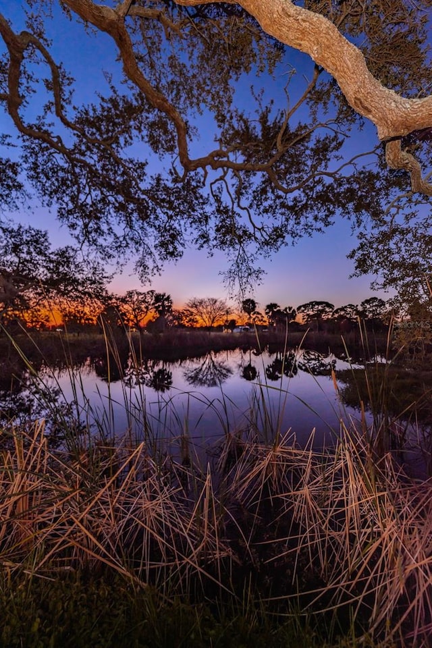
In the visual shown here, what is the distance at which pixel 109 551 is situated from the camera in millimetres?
2049

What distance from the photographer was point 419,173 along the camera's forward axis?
4715mm

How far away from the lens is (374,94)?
10.7 feet

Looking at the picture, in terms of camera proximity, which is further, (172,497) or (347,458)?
(172,497)

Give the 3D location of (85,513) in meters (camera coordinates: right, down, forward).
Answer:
(-0.91, 1.31, 1.84)

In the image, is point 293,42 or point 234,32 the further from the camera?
point 234,32

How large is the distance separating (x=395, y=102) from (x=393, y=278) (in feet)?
10.6

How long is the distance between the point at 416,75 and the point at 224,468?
25.7 feet

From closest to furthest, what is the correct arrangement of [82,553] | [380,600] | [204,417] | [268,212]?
[380,600] → [82,553] → [204,417] → [268,212]

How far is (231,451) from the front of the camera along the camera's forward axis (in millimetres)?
3814

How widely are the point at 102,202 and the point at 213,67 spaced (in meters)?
4.22

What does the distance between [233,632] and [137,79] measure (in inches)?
298

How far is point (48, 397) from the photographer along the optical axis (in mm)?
2232

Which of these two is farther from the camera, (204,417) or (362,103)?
(204,417)

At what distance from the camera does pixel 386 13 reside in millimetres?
4789

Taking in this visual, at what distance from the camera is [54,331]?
266 cm

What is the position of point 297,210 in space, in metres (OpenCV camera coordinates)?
(2.32, -3.23, 7.57)

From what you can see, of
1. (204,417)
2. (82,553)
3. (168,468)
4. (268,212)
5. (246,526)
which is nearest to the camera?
(82,553)

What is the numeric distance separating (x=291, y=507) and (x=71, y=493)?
1.83m

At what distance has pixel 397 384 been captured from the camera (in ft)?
21.4

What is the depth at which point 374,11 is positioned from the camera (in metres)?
4.92

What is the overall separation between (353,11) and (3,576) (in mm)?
9009

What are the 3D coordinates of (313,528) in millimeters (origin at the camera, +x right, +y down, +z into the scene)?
(816, 1714, 2219)
